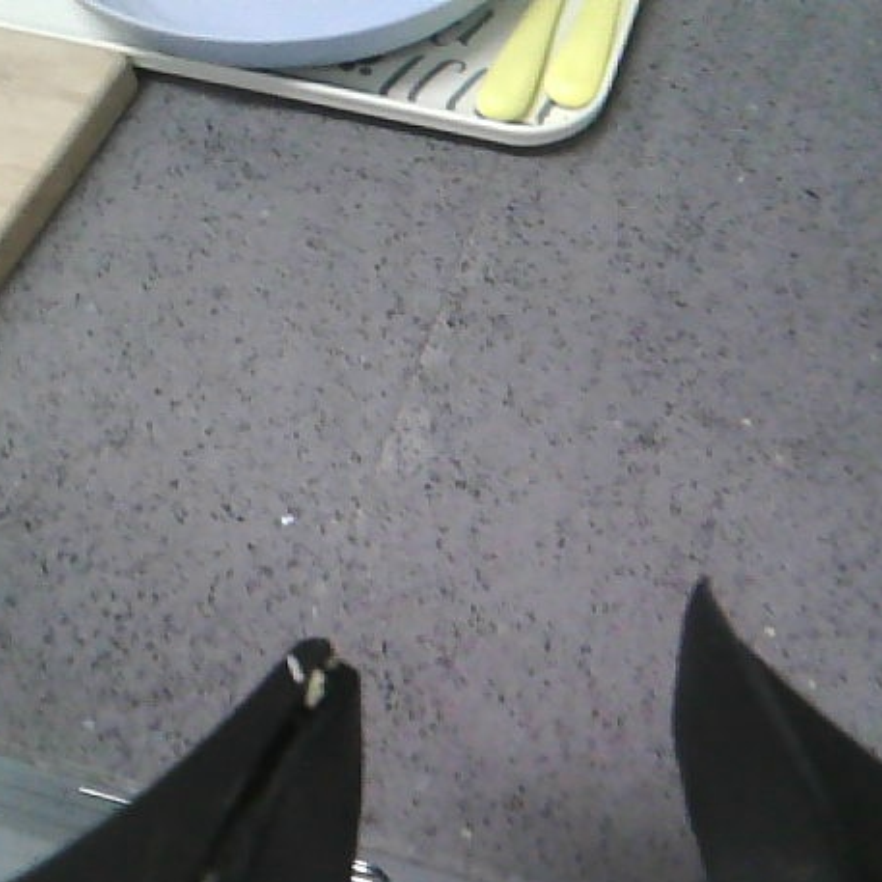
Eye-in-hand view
How far does the TCP still need to travel forward to reach the level of the tray at <462, 107>? I need it in inches.
Answer:
About 12.1 in
need to line the fingers up with the tray at <462, 107>, which way, left or right?
Answer:
Left
